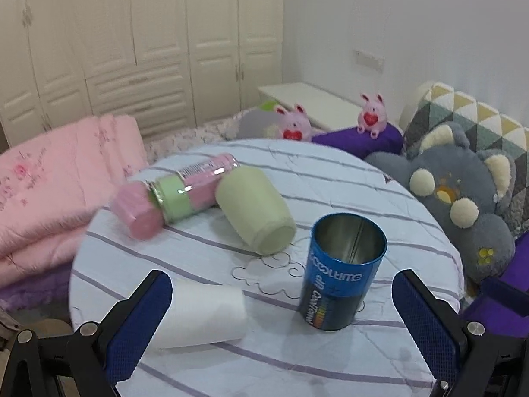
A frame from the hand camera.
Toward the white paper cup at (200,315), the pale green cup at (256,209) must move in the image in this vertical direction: down.
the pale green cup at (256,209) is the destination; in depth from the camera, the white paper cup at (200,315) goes farther
